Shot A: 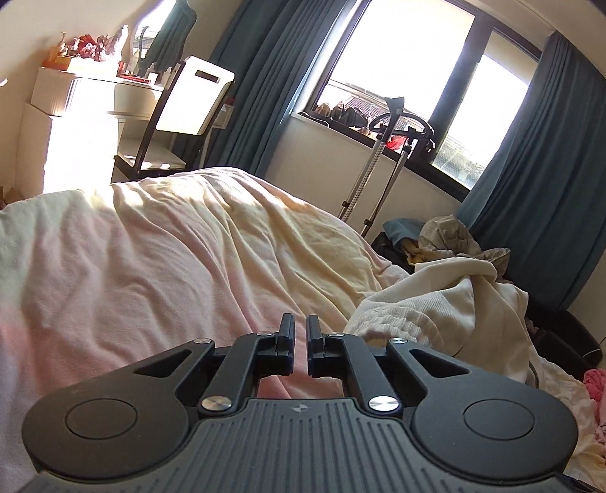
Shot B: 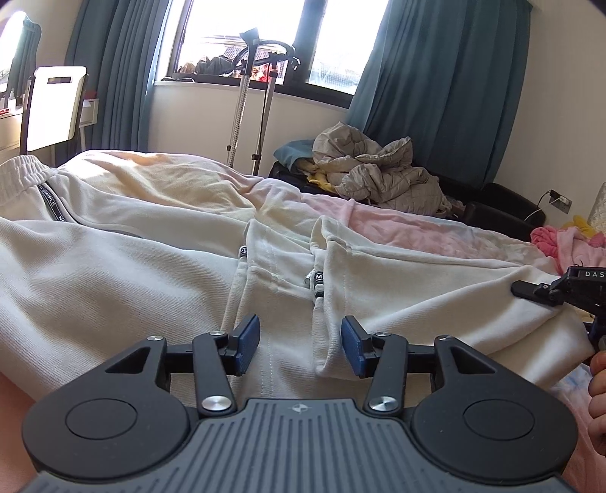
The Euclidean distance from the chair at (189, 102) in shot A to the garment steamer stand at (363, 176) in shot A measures 88.1 centimeters.
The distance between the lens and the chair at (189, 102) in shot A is 101.7 centimeters.
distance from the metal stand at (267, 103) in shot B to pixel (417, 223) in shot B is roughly 91.6 centimeters
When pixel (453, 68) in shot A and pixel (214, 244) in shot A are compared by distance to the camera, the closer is pixel (214, 244) in shot A.
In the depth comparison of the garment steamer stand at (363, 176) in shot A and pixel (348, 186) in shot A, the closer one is the garment steamer stand at (363, 176) in shot A.
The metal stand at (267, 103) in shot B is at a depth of 113.2 centimeters.
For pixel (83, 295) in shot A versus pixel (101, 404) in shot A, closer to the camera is pixel (101, 404) in shot A.
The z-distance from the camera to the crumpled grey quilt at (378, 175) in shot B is 117.2 centimeters.
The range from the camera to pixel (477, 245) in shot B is 58.0 centimeters.
